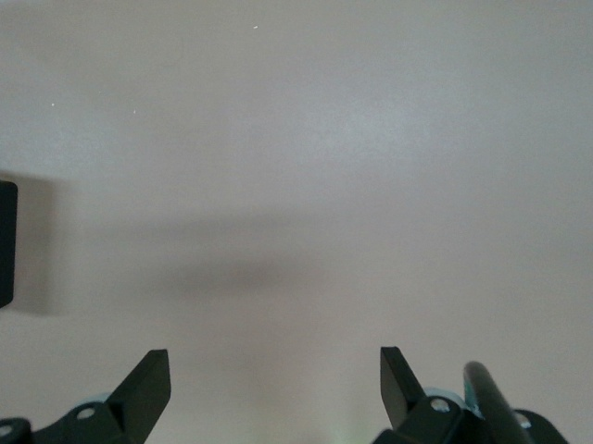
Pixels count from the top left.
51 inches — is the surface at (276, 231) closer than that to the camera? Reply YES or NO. YES
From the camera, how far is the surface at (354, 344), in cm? 64 centimetres.
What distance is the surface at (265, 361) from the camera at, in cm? It's roughly 66 centimetres from the lens.
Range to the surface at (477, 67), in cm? It's about 56 centimetres away.
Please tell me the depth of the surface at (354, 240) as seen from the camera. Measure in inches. 24 inches.
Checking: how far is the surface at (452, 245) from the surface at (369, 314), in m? ~0.19 metres
